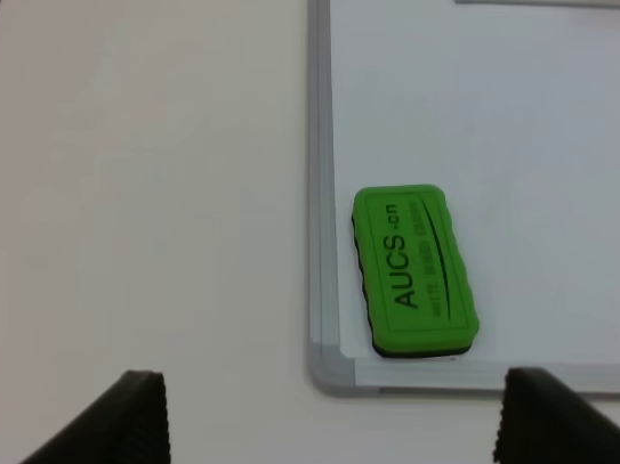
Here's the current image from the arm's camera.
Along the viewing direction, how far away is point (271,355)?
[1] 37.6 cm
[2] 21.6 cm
[1]
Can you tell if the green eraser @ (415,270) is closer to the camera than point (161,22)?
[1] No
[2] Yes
[2]
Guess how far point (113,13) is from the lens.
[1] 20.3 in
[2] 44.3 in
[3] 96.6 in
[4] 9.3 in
[1]
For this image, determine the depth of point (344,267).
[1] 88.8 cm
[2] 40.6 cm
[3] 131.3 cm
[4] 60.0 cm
[2]
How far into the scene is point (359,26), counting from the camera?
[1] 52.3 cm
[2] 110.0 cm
[1]
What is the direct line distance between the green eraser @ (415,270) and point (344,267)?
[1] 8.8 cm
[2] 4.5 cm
[2]
